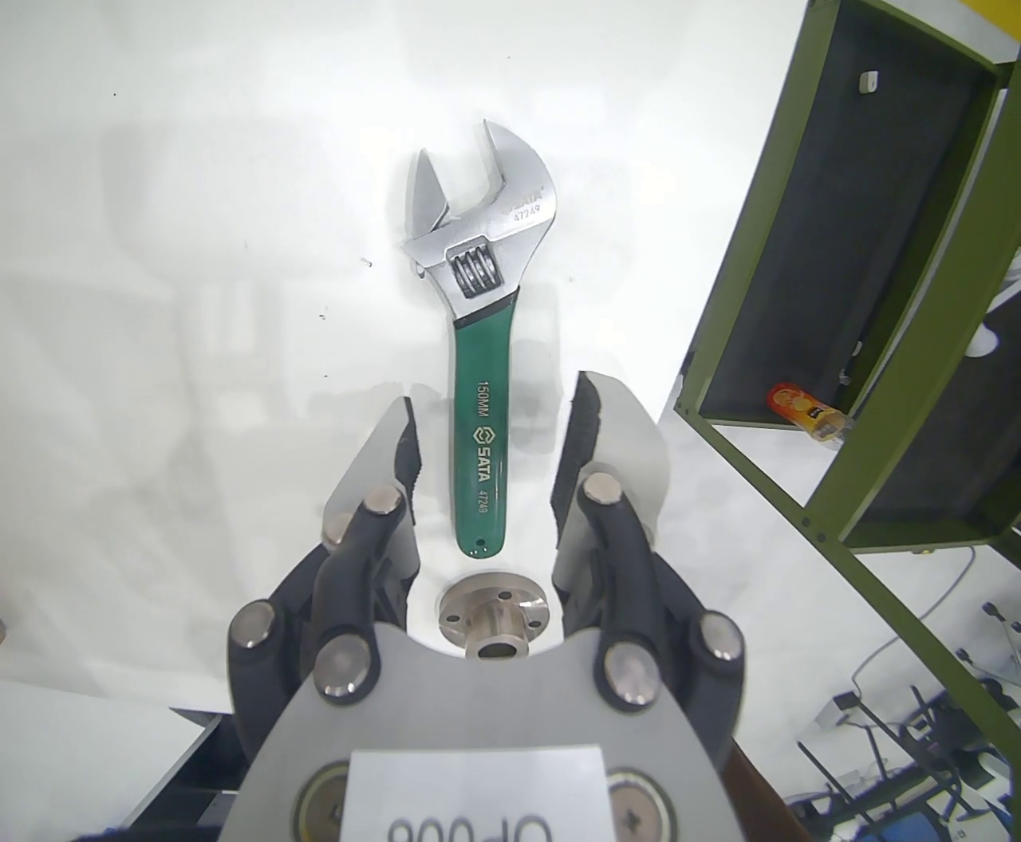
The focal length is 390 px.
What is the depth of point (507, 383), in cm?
12.3
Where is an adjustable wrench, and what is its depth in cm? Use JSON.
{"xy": [478, 262], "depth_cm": 10.5}
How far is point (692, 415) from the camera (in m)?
0.702
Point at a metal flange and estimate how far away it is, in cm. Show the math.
Pixel: (491, 614)
Endpoints: (439, 615), (549, 615)
Span in pixels = 549 - 439 = 110 px
True span ≈ 5.4 cm
Depth = focal length · true span / span in pixels = 390 · 5.4 / 110 = 19.1 cm
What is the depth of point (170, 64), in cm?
8.4
